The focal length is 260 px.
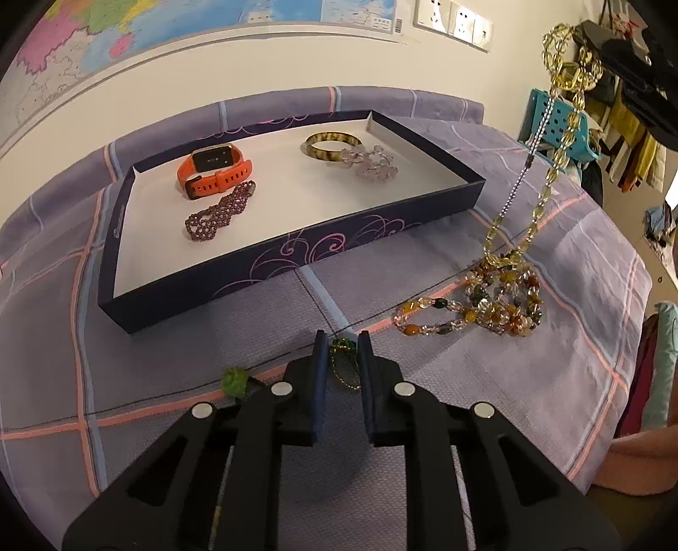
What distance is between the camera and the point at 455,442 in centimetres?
6.3

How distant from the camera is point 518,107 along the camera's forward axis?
55.5 cm

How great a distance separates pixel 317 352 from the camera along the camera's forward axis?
0.10 metres

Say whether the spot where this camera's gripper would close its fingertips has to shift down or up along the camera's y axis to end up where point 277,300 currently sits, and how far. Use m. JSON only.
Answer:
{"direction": "up", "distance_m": 0.020}

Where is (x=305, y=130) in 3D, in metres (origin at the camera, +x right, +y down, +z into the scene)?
(-0.040, -0.166, 0.266)

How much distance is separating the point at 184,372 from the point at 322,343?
0.246 ft

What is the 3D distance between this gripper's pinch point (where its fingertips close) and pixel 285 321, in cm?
3.0

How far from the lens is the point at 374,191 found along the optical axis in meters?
0.21

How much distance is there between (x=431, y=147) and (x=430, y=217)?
102 millimetres

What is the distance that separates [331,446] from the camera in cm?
9.6

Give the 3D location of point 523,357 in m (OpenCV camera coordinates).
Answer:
(0.113, 0.051, 0.126)

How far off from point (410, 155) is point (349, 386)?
25.1cm

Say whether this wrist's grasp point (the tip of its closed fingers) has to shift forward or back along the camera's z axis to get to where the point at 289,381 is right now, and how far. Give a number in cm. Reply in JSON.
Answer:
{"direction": "back", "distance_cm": 4.9}

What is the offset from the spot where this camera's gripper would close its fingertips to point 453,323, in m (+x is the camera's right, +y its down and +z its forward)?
(0.065, -0.007, 0.008)

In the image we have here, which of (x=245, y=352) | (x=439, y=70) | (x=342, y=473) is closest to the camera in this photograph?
(x=342, y=473)

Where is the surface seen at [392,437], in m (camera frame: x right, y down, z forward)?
(0.015, 0.047, 0.063)

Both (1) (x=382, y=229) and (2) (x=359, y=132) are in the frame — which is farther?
(2) (x=359, y=132)

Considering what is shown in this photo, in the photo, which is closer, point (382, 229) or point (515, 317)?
point (515, 317)

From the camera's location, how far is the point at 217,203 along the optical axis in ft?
0.62

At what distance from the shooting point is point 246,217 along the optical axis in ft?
0.59

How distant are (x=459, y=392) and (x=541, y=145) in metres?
0.95

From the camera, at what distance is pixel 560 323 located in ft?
0.46

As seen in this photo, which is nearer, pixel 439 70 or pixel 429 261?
pixel 429 261

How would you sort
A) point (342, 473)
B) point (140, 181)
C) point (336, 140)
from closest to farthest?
point (342, 473) < point (140, 181) < point (336, 140)

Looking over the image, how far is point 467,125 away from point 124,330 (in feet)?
1.82

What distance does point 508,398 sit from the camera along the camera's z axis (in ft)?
0.36

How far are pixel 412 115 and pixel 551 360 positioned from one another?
461mm
